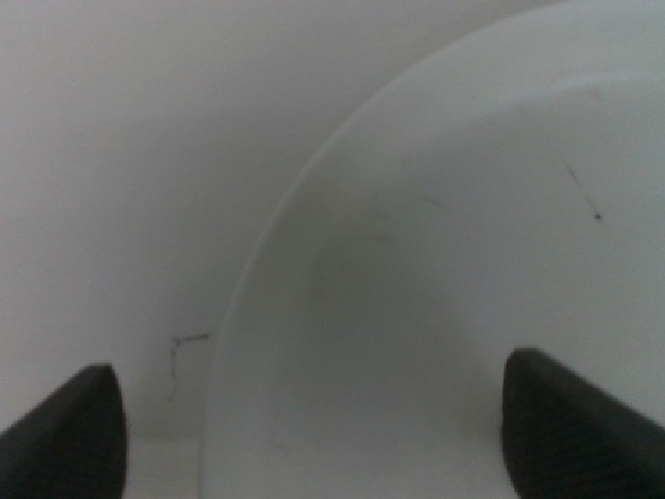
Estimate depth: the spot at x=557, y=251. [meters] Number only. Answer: 0.148
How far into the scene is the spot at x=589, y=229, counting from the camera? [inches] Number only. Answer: 5.8
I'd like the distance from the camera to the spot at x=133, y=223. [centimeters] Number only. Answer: 14.5
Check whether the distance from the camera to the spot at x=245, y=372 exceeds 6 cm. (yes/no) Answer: yes
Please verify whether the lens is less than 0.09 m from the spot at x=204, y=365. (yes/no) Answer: no
